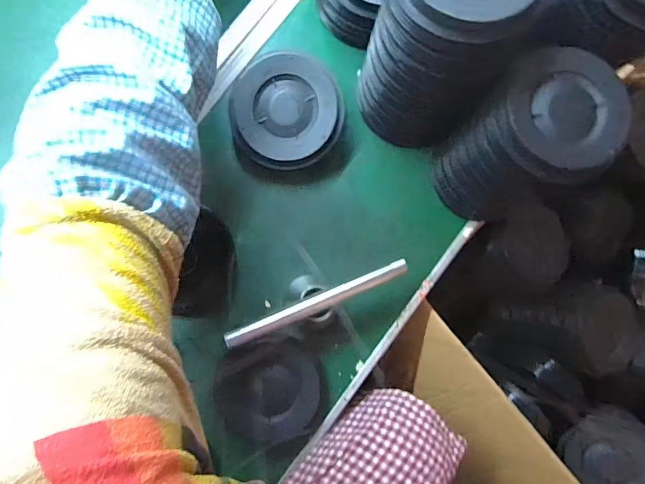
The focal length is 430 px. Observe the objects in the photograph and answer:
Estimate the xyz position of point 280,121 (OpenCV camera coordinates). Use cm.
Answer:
(-4.7, -13.0, 47.8)

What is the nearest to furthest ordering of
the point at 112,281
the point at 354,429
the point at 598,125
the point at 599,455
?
the point at 112,281
the point at 598,125
the point at 354,429
the point at 599,455

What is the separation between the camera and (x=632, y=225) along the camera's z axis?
0.655 metres

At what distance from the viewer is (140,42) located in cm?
32.1

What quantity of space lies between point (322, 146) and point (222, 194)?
0.123 meters

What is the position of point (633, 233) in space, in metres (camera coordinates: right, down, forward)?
(0.441, -0.010, 0.657)

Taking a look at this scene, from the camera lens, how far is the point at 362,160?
522mm

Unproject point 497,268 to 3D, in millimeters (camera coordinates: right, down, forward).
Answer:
(238, 38, 612)

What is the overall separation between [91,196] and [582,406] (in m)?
0.665

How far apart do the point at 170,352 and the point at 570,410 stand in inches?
23.46

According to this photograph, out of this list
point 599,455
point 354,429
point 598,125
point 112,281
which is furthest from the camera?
point 599,455

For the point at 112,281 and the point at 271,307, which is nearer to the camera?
the point at 112,281

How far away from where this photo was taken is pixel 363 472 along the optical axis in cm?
44.4

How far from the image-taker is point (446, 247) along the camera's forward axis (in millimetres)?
539

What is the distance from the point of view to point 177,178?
33.4 centimetres

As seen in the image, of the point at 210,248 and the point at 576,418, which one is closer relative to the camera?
the point at 210,248

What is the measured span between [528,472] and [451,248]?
0.338 m

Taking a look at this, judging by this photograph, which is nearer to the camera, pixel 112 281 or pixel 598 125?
pixel 112 281

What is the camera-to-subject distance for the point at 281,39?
52.7 cm

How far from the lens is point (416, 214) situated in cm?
53.1

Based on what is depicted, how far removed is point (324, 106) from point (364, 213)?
0.423ft

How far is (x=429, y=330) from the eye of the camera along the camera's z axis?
1.865ft

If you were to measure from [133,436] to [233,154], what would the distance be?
364 mm
